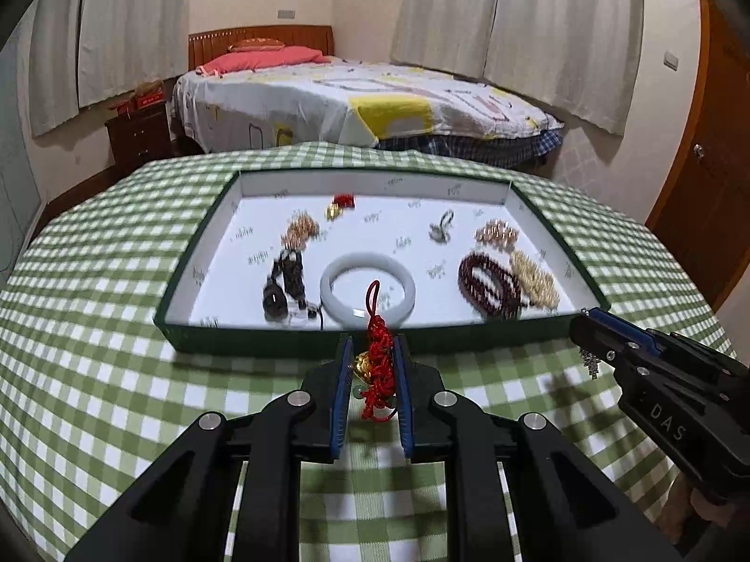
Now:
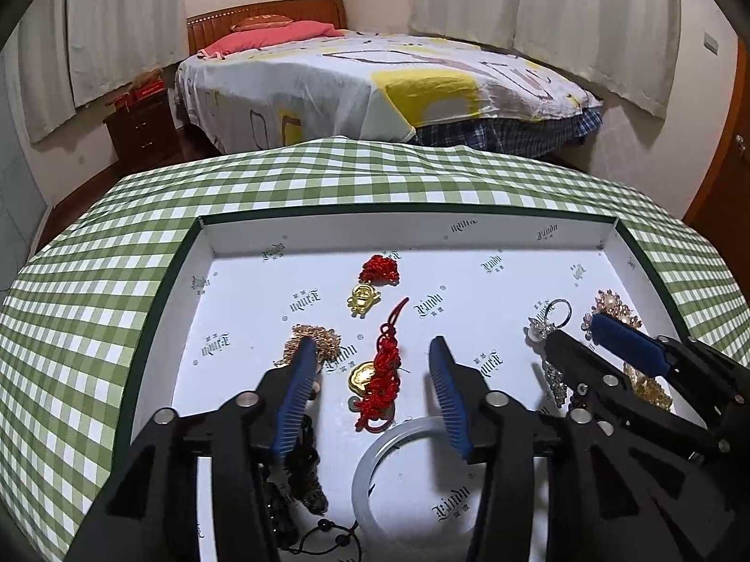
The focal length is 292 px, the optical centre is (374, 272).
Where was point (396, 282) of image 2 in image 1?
[352, 208]
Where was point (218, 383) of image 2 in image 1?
[245, 248]
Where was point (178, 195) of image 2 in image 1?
[210, 168]
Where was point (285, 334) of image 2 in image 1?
[288, 227]
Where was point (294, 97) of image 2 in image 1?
[290, 114]
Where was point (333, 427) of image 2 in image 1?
[312, 262]
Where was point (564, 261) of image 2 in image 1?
[469, 207]
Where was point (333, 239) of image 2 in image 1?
[318, 187]
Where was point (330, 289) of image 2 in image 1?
[314, 210]
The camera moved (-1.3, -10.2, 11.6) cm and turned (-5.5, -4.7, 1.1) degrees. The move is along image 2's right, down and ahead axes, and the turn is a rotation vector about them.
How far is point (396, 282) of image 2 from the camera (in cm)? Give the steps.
Same point in image 1: (352, 208)
Lens distortion: small
With the camera's turn undone = (352, 208) rotated by (5.5, 4.7, -1.1) degrees = (374, 178)
Disparity in y = 178 - 282 = -104 px
Pixels from centre = 178 - 272 = -94 px
Depth = (focal length × move down - pixels from centre × move ahead) / disparity = (292 × (-10.2) - (-94) × 11.6) / (-104) = (-2978.4 - (-1090.4)) / (-104) = -1888 / (-104) = 18.2 cm
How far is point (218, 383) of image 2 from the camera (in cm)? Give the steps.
Same point in image 1: (245, 248)
Lens distortion: too large to triangulate
Depth ≈ 13.1 cm
